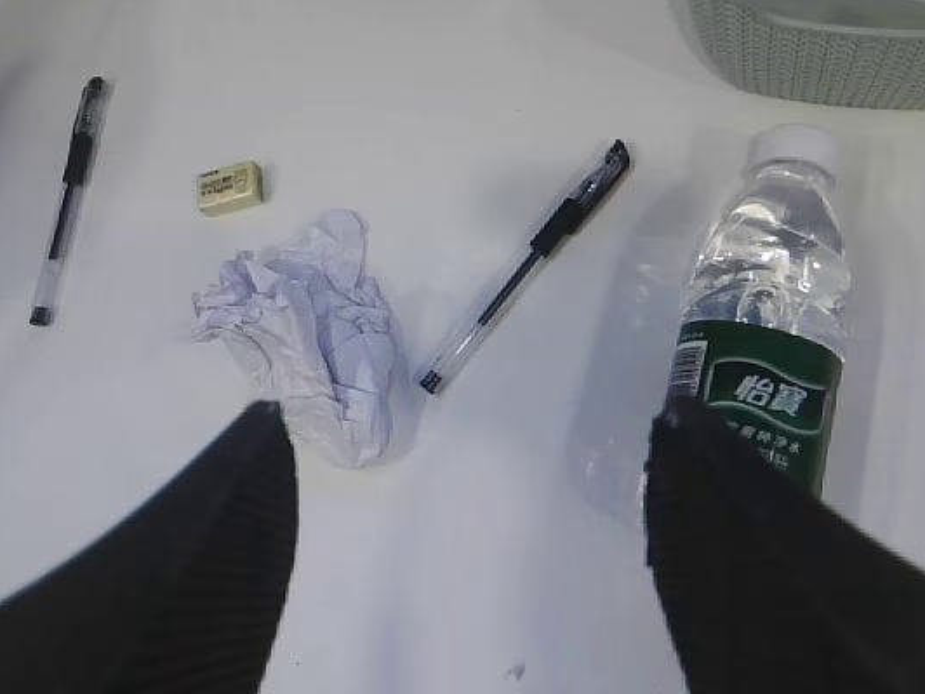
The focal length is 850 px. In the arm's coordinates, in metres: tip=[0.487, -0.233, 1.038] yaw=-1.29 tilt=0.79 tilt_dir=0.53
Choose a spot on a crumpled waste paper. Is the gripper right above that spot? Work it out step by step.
Crumpled waste paper: at (315, 331)
Going straight down, the gripper lands at: (607, 499)
Gap right in the picture: about -0.115 m
Gap up in the picture: about 0.071 m
Picture right, in the arm's axes = (cos(yaw), sin(yaw)) = (cos(-1.29), sin(-1.29)) = (0.277, -0.961)
Picture up, in the arm's axes = (-sin(yaw), cos(yaw)) = (0.961, 0.277)
Move = gap right * picture right + gap up * picture up = -0.115 * (0.277, -0.961) + 0.071 * (0.961, 0.277) = (0.036, 0.130) m
Goal = tip + move = (0.487, -0.233) + (0.036, 0.130) = (0.523, -0.103) m
Length of the move = sqrt(0.036^2 + 0.130^2) = 0.135 m
Lined up (within 0.02 m)? 0.135 >= 0.02, so no
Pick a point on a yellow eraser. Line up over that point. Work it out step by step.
Yellow eraser: at (228, 188)
Going straight down, the gripper lands at: (607, 499)
Gap right in the picture: about -0.187 m
Gap up in the picture: about 0.163 m
Picture right, in the arm's axes = (cos(yaw), sin(yaw)) = (cos(-1.29), sin(-1.29)) = (0.277, -0.961)
Picture up, in the arm's axes = (-sin(yaw), cos(yaw)) = (0.961, 0.277)
Move = gap right * picture right + gap up * picture up = -0.187 * (0.277, -0.961) + 0.163 * (0.961, 0.277) = (0.105, 0.225) m
Goal = tip + move = (0.487, -0.233) + (0.105, 0.225) = (0.592, -0.008) m
Length of the move = sqrt(0.105^2 + 0.225^2) = 0.248 m
Lined up to begin with (within 0.02 m)? 0.248 >= 0.02, so no
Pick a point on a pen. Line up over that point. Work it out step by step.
Pen: at (531, 265)
Going straight down, the gripper lands at: (607, 499)
Gap right in the picture: about -0.028 m
Gap up in the picture: about 0.107 m
Picture right, in the arm's axes = (cos(yaw), sin(yaw)) = (cos(-1.29), sin(-1.29)) = (0.277, -0.961)
Picture up, in the arm's axes = (-sin(yaw), cos(yaw)) = (0.961, 0.277)
Move = gap right * picture right + gap up * picture up = -0.028 * (0.277, -0.961) + 0.107 * (0.961, 0.277) = (0.095, 0.057) m
Goal = tip + move = (0.487, -0.233) + (0.095, 0.057) = (0.582, -0.176) m
Length of the move = sqrt(0.095^2 + 0.057^2) = 0.111 m
Lined up to begin with (within 0.02 m)? 0.111 >= 0.02, so no
